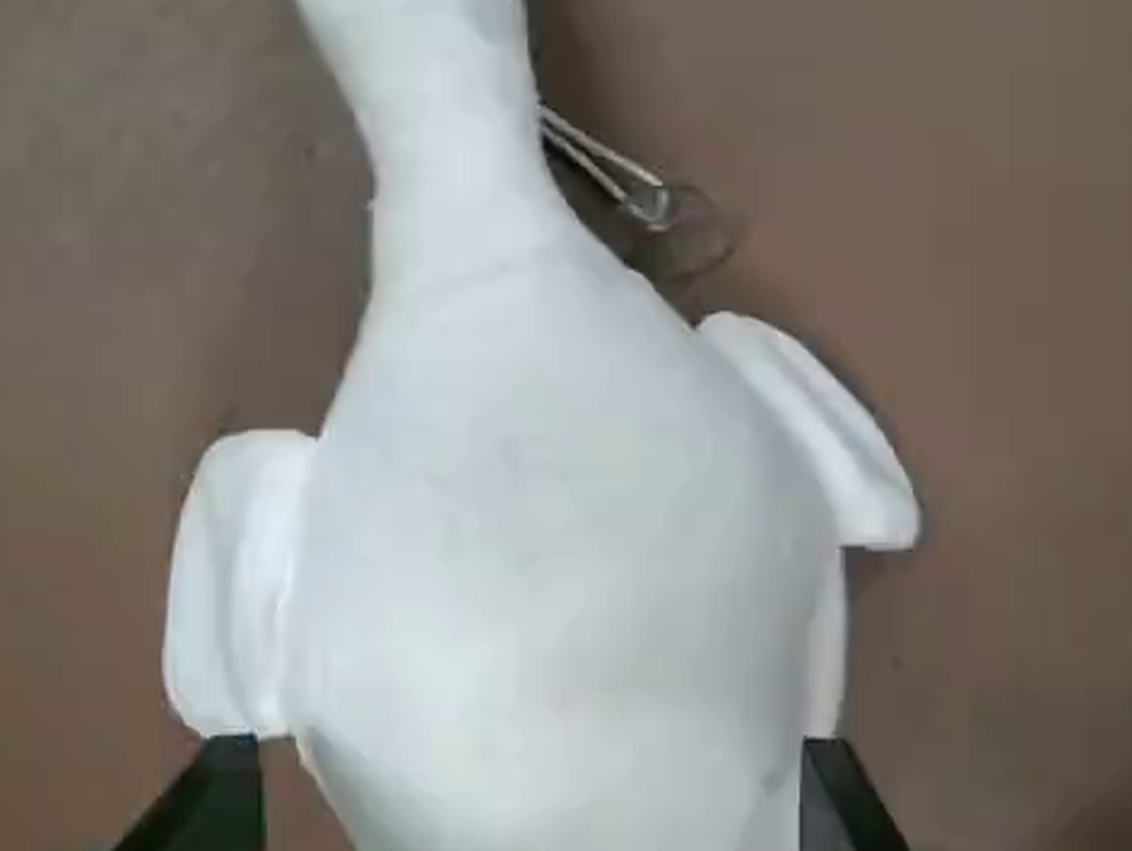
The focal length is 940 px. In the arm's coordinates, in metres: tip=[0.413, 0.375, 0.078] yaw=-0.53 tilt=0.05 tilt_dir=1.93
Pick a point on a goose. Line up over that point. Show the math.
Goose: at (516, 611)
Going straight down, the gripper lands at: (537, 748)
Offset right in the image ~ -0.002 m
Offset up in the image ~ 0.024 m
Image right, in the arm's axes = (cos(yaw), sin(yaw)) = (cos(-0.53), sin(-0.53)) = (0.863, -0.506)
Image up, in the arm's axes = (-sin(yaw), cos(yaw)) = (0.506, 0.863)
Move = offset right * image right + offset up * image up = -0.002 * (0.863, -0.506) + 0.024 * (0.506, 0.863) = (0.010, 0.022) m
Target = tip + move = (0.413, 0.375) + (0.010, 0.022) = (0.423, 0.397) m
Length of the move = sqrt(0.010**2 + 0.022**2) = 0.024 m
Lined up already (within 0.02 m)? 0.024 >= 0.02, so no
